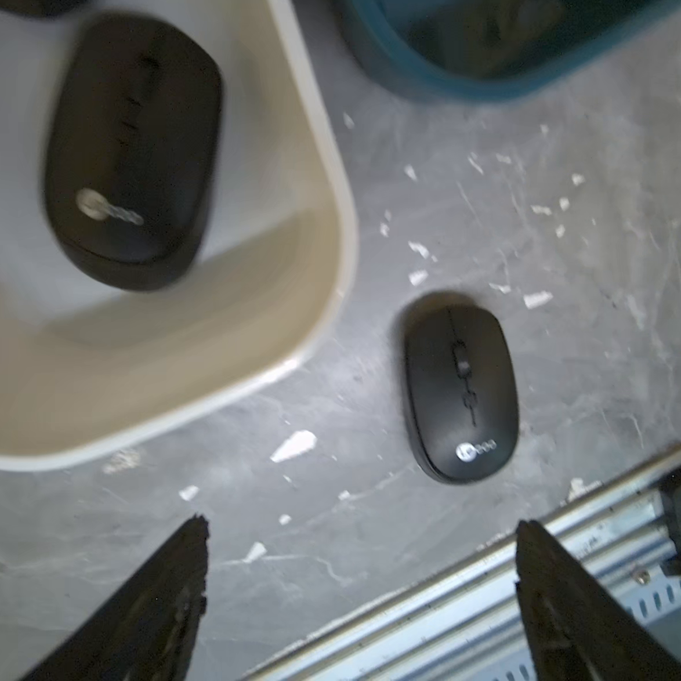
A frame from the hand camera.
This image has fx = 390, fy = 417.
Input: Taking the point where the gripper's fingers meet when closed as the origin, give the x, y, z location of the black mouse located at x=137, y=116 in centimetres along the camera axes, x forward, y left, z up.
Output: 4.7, 8.0, 12.1
